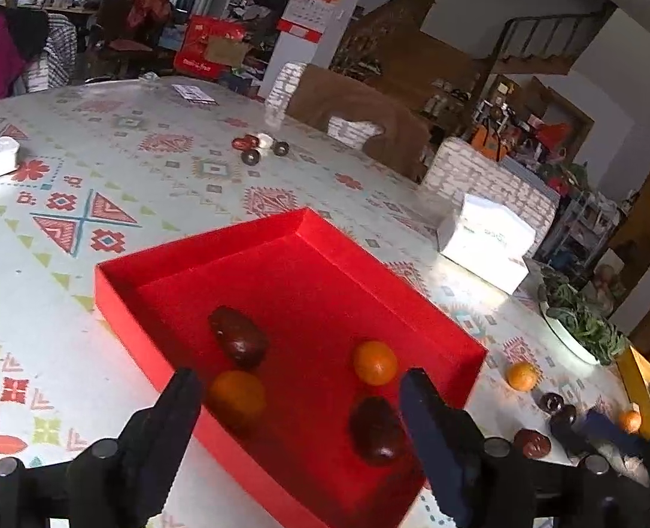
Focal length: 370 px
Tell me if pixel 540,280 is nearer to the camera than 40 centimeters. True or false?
False.
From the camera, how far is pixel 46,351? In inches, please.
Roughly 7 inches.
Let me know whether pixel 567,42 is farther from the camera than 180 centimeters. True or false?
True.
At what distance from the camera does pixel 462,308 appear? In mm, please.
Roughly 426 millimeters.
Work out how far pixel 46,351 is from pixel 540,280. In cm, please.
Roughly 79 centimeters.
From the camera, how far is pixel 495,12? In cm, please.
Roughly 358 centimeters.
